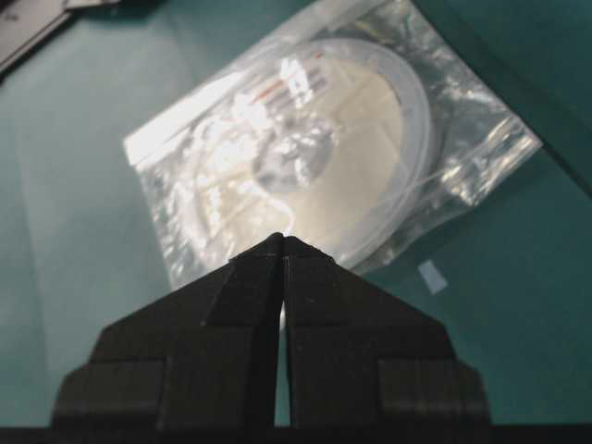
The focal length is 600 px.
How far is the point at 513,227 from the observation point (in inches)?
12.18

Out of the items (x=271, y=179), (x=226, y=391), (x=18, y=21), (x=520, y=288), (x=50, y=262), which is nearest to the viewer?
(x=226, y=391)

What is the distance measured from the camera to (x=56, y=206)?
493 millimetres

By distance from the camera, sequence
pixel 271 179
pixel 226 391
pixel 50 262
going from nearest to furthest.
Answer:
pixel 226 391 < pixel 271 179 < pixel 50 262

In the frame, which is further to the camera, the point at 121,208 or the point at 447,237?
the point at 121,208

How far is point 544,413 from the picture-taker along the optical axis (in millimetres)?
266

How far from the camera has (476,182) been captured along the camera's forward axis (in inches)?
12.86

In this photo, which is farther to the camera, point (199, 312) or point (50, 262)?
point (50, 262)

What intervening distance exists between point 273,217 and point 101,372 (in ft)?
0.984

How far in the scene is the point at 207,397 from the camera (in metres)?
0.078

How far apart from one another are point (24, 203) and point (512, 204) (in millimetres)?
399

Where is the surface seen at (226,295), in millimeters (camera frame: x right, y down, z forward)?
(-12, 11, 105)

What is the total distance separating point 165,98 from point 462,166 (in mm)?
263

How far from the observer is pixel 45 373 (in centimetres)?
41.4

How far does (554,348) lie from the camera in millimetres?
275

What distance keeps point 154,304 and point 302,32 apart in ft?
1.242

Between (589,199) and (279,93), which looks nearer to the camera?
(589,199)

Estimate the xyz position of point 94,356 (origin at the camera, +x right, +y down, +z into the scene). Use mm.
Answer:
(-27, 17, 82)

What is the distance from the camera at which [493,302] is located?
0.297 meters

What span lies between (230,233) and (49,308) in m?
0.158

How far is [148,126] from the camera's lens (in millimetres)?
482

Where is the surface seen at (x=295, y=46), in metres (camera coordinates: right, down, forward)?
(0.002, -0.135, 0.439)

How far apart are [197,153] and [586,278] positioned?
0.891 ft
